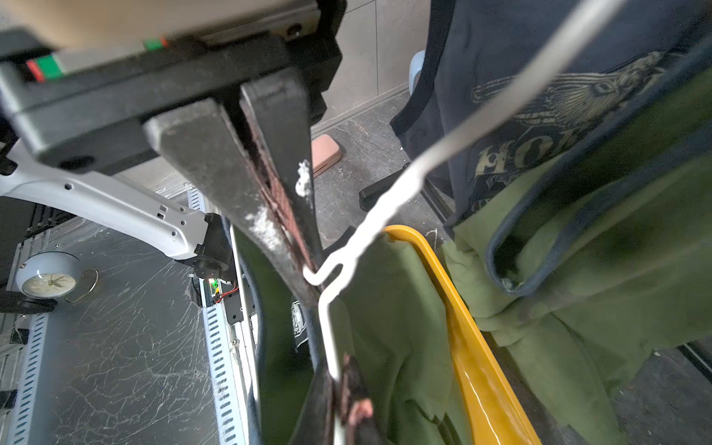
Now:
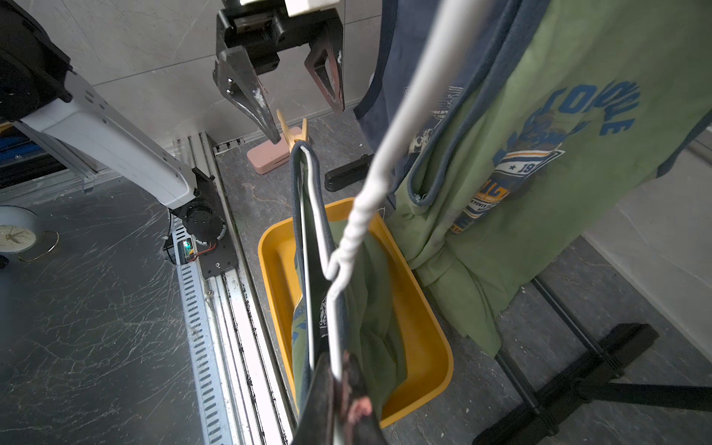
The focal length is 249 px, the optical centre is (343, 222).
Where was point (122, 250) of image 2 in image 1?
[152, 290]
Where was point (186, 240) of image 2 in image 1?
[211, 278]
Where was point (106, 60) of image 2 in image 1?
hidden
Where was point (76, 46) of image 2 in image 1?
hidden
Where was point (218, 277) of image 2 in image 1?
[244, 322]
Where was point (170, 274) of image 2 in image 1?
[195, 318]
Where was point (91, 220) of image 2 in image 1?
[125, 256]
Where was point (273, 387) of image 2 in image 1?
out of view
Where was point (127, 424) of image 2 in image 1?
out of view
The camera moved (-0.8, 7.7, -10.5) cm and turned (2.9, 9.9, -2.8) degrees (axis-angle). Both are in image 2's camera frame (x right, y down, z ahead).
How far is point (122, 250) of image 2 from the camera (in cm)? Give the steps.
Match in image 1: (152, 290)
Lens distortion: small
Without the rotation = (152, 290) rotated by (-2.9, -9.9, 2.8) degrees = (64, 305)
Shift in x = 64 - 122 = -58 px
Pixels from centre = 64 - 343 = -279 px
Depth = (focal length · move right - pixels from centre · move ahead) / shift = (249 · (-0.8) - (-279) · (-10.5)) / (-58) = (-199.2 - 2929.5) / (-58) = -3128.7 / (-58) = 53.9 cm
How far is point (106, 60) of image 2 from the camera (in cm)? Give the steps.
Match in image 1: hidden, so can't triangulate
Depth ≈ 50.7 cm
